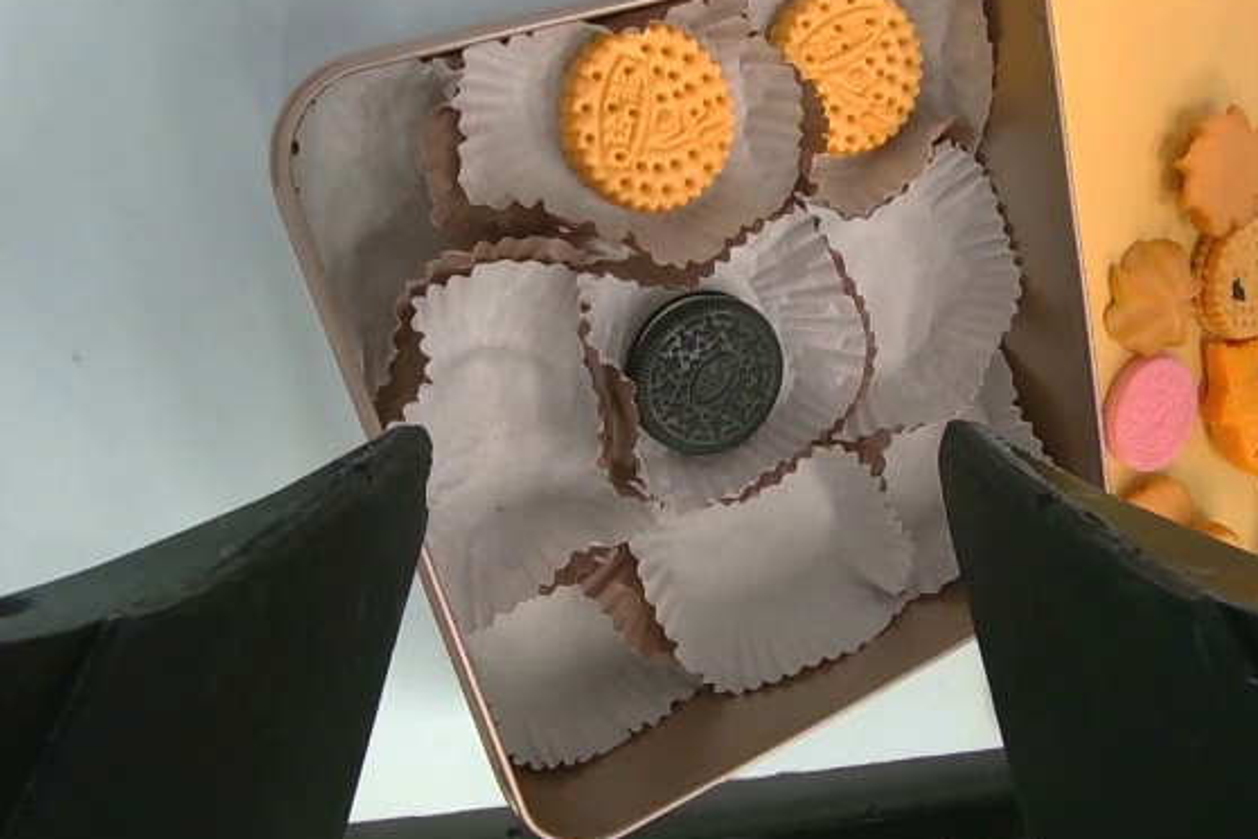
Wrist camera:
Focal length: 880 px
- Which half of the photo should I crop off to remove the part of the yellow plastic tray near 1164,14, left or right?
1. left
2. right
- 2
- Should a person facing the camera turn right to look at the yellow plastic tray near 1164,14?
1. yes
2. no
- 2
